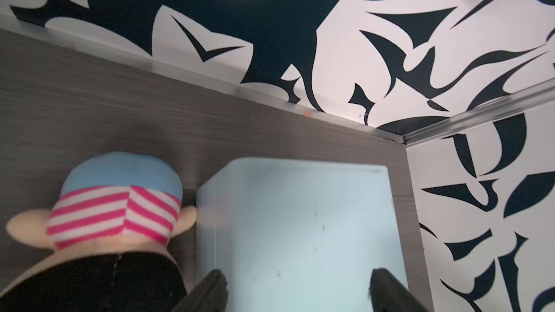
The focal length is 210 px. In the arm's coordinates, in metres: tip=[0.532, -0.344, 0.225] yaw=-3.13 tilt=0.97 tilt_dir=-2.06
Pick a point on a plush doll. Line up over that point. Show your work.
Plush doll: at (114, 218)
Going straight down, the gripper lands at: (259, 273)
Gap right in the picture ~ -0.083 m
Gap up in the picture ~ 0.033 m
Picture right, in the arm's axes = (cos(yaw), sin(yaw)) = (cos(-3.13), sin(-3.13)) = (-1.000, -0.012)
Picture up, in the arm's axes = (-sin(yaw), cos(yaw)) = (0.012, -1.000)
Move = gap right * picture right + gap up * picture up = -0.083 * (-1.000, -0.012) + 0.033 * (0.012, -1.000) = (0.083, -0.032) m
Target = tip + move = (0.532, -0.344) + (0.083, -0.032) = (0.615, -0.376) m
Distance to move = sqrt(0.083**2 + (-0.032)**2) = 0.089 m
Lined up to begin with (within 0.02 m)? 0.089 >= 0.02, so no
